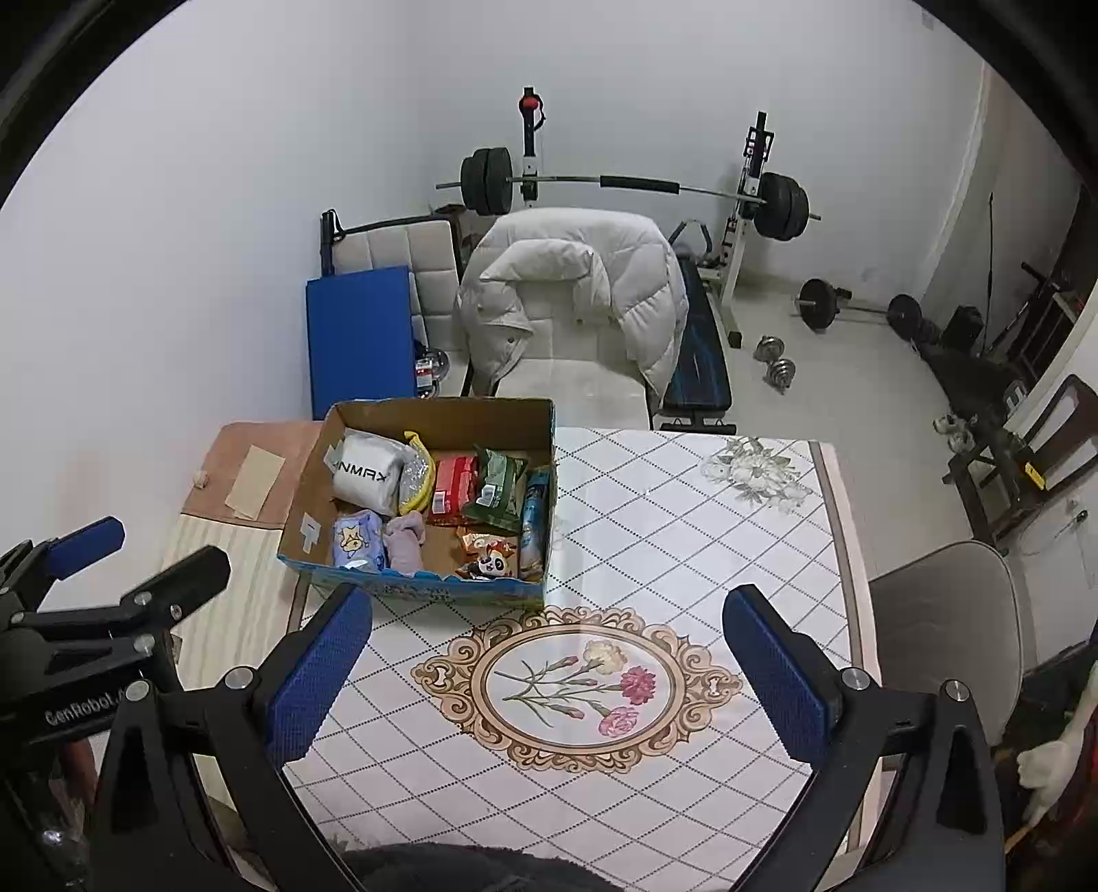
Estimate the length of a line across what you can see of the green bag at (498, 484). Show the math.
Real size ≈ 9.5 cm
Edge pixels: (489, 525), (506, 455)
Size in pixels = sqrt((506 - 489)^2 + (525 - 455)^2) = 72 px
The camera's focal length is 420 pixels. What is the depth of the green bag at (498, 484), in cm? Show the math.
Depth = focal length * real size / size in pixels = 420 * 9.5 / 72 = 55.4 cm
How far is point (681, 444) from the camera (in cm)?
62.8
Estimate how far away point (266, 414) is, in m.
0.85
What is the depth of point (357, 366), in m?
1.00
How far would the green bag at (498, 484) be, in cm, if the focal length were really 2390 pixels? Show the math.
Depth = focal length * real size / size in pixels = 2390 * 9.5 / 72 = 315.3 cm
